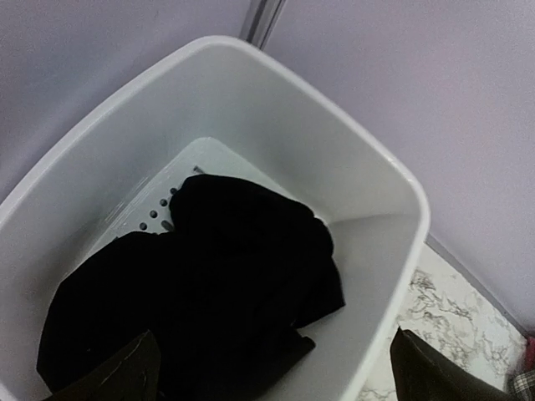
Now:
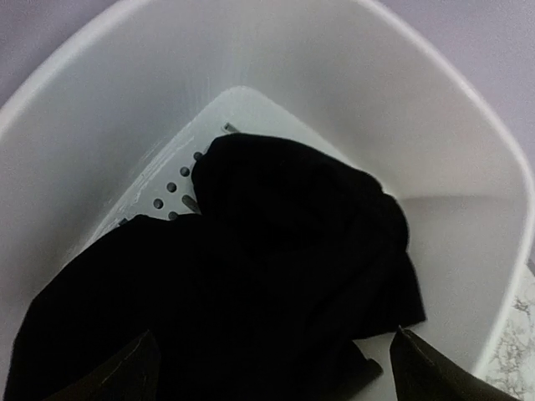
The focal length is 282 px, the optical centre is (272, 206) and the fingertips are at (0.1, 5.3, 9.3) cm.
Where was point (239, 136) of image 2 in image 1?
[205, 177]
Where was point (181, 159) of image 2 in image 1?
[160, 192]
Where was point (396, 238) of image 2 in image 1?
[323, 248]
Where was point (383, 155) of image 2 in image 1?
[315, 191]
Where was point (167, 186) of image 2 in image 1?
[150, 213]
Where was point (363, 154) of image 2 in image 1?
[300, 190]
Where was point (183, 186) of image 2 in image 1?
[162, 214]
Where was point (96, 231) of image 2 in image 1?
[93, 246]
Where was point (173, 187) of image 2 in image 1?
[154, 214]
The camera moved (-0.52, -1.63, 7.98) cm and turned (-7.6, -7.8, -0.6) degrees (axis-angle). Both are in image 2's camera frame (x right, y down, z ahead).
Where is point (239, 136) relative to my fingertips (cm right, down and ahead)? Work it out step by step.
Same point in image 1: (205, 177)
Lens distortion: small
Corrected for the turn = (205, 177) rotated by (7.6, 7.8, 0.6) degrees = (244, 139)
Parallax in x = 244 - 239 = 5 px, too small to triangulate
Depth ≈ 23.0 cm
Right of the camera = (x - centre x) * depth / focal length = (239 - 272) * 23.0 / 282 = -2.7 cm
Down from the camera = (y - centre y) * depth / focal length = (136 - 206) * 23.0 / 282 = -5.7 cm
Offset = (right, down, depth) - fingertips = (-2.7, -5.7, 23.0) - (0.1, 5.3, 9.3) = (-2.8, -11.0, 13.7) cm
Between the fingers? no
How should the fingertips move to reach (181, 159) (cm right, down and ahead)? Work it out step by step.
Same point in image 1: (160, 192)
Lens distortion: too large to triangulate
Depth ≈ 24.5 cm
Right of the camera ≈ -8.3 cm
Down from the camera ≈ -4.3 cm
Offset = (right, down, depth) - fingertips = (-8.3, -4.3, 24.5) - (0.1, 5.3, 9.3) = (-8.4, -9.6, 15.2) cm
Between the fingers? no
